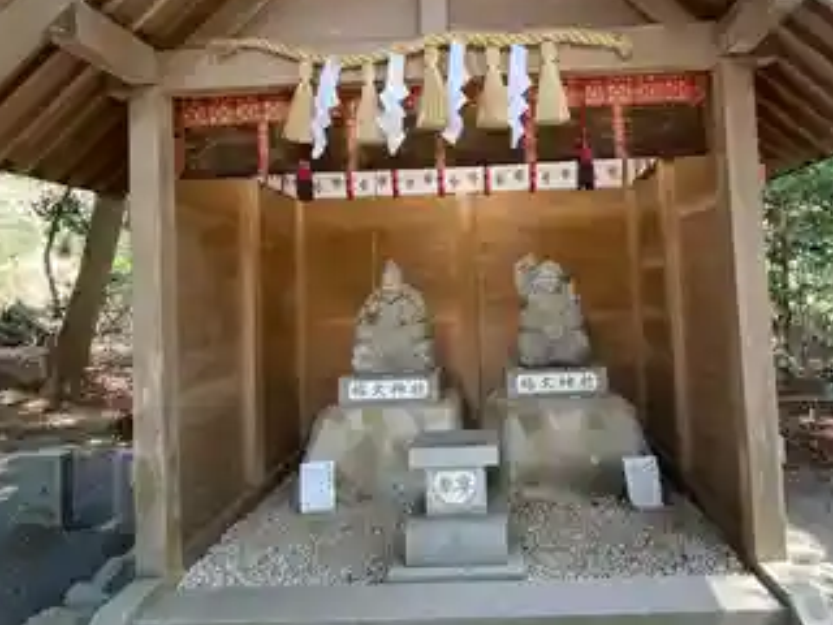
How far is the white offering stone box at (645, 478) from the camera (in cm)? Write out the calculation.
Edge pixels: (639, 455), (646, 510)
Physical size ≈ 33.6 cm
Apparent size = √((646 − 639)² + (510 − 455)²) = 55 px
Focal length ≈ 840 px
Distance = focal length × physical size / apparent size = 840 × 33.6 / 55 = 513.2 cm
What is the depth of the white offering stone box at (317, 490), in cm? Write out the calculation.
Edge pixels: (316, 460), (316, 514)
Physical size ≈ 33.2 cm
Apparent size = 514 − 460 = 54 px
Distance = focal length × physical size / apparent size = 840 × 33.2 / 54 = 516.4 cm
